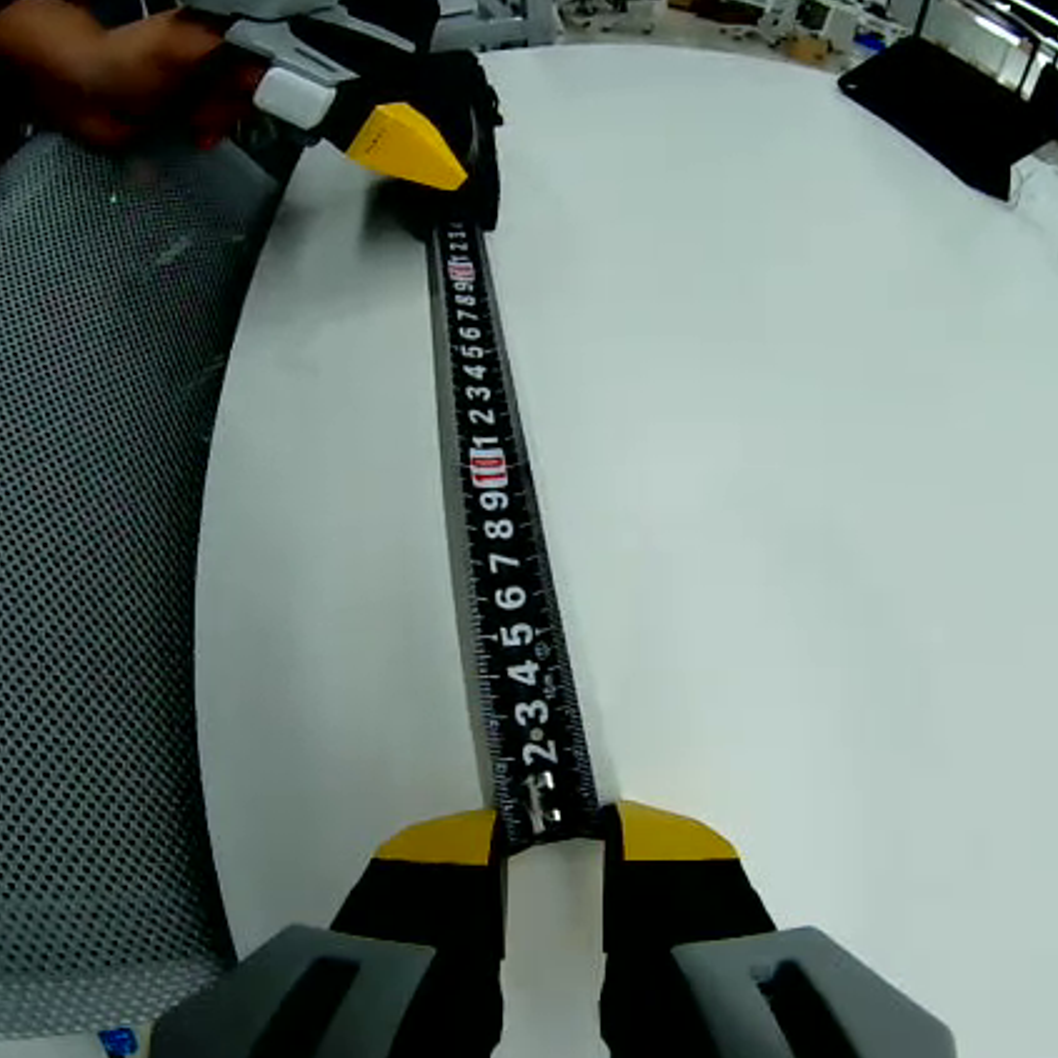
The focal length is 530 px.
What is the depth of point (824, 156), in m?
0.267
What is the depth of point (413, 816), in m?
0.121
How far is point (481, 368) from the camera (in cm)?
16.6
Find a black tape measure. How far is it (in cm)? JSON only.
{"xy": [546, 799], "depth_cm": 10.6}
